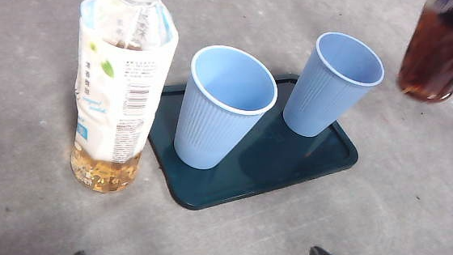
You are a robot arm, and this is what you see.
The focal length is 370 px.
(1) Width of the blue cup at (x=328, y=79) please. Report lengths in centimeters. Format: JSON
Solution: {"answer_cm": 6.9}
